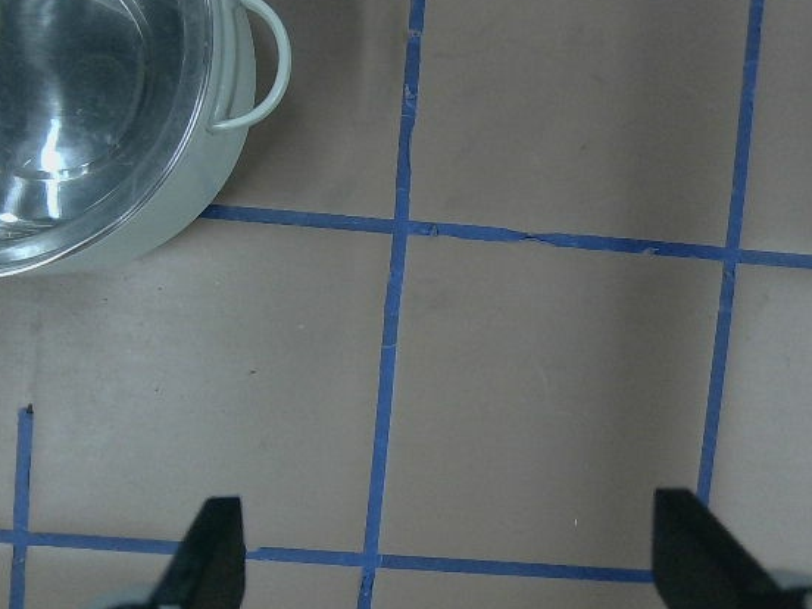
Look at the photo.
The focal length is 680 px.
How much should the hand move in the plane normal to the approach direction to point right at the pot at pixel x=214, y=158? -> Shift 11.4 cm to the left and 9.5 cm up.
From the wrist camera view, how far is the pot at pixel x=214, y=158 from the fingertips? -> About 27.7 cm straight-line.
